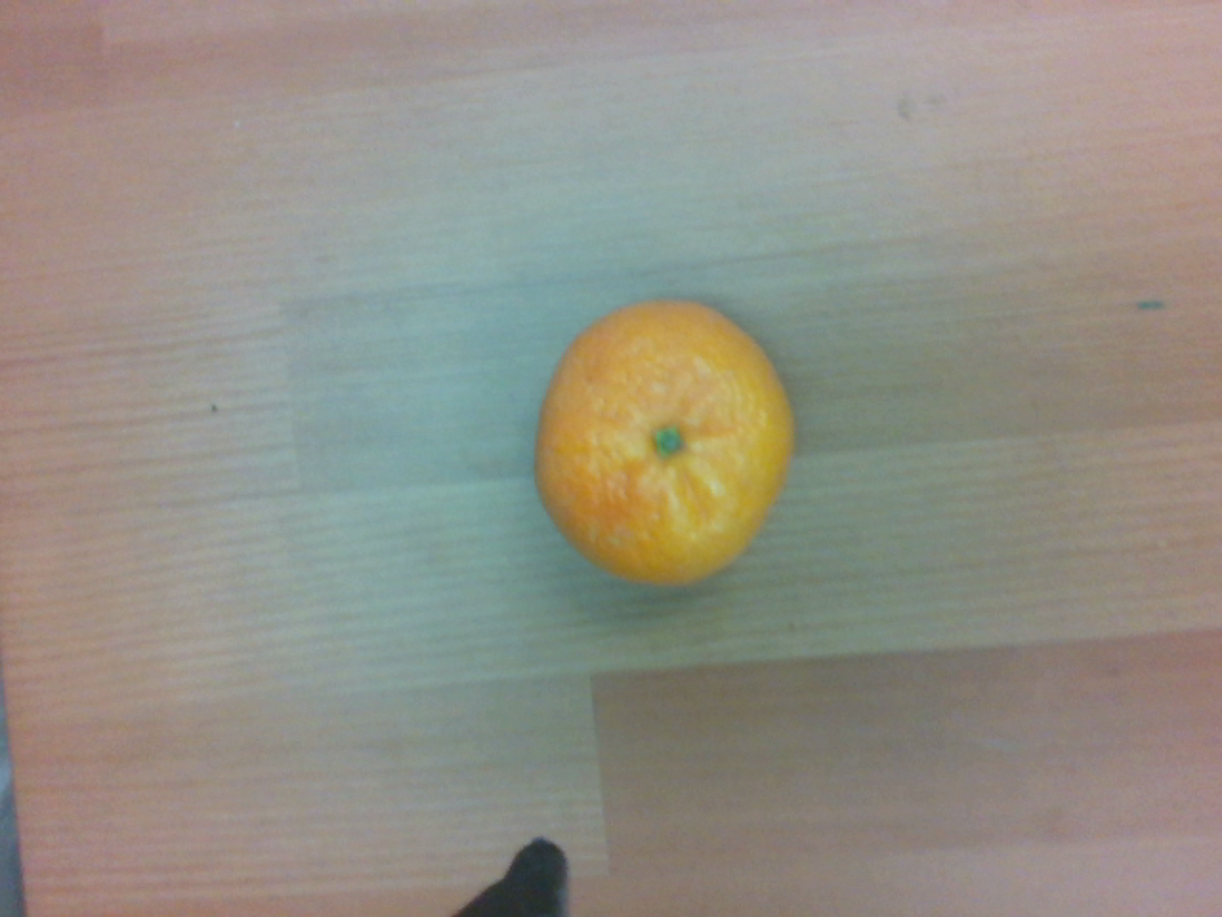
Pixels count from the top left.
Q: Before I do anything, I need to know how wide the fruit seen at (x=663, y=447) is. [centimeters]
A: Approximately 5.1 centimeters.
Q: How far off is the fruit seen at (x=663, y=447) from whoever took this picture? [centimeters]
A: 22.1 centimeters or so.
